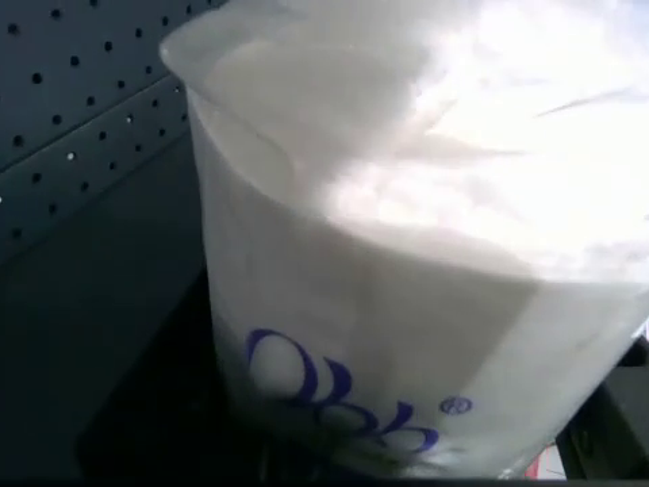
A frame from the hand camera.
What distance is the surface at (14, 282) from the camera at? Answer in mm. 267
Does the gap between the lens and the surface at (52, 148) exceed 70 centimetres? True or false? False
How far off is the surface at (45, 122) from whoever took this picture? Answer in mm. 267
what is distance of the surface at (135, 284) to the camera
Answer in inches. 10.7
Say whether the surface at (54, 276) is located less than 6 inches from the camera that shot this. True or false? False
